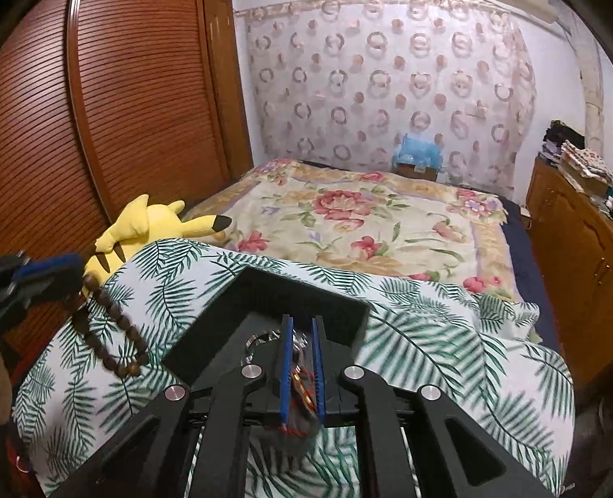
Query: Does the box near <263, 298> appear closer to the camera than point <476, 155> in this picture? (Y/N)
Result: Y
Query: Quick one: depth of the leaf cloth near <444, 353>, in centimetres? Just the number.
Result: 19.5
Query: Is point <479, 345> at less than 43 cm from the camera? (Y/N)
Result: Y
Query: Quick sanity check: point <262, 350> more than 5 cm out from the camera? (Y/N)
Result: Y
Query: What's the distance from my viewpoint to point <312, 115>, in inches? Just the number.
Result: 72.6
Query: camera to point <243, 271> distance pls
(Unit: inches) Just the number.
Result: 9.3
